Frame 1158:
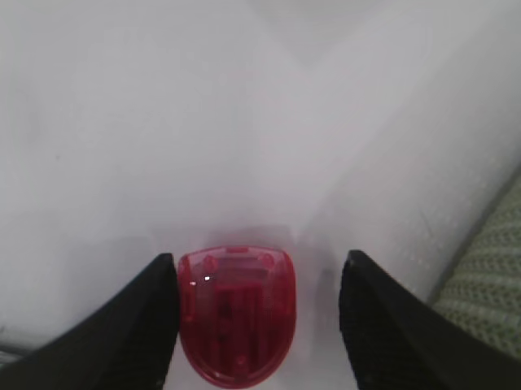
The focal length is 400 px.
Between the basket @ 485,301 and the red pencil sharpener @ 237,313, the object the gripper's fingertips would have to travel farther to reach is the basket.
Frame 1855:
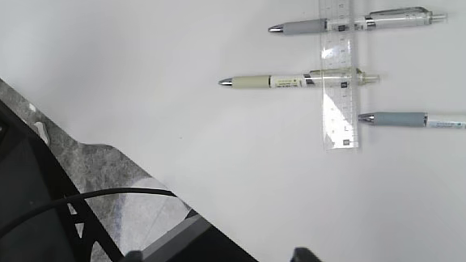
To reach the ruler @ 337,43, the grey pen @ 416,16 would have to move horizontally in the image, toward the left.
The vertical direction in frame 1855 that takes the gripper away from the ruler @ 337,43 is down.
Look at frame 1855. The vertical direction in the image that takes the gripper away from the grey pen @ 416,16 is down.
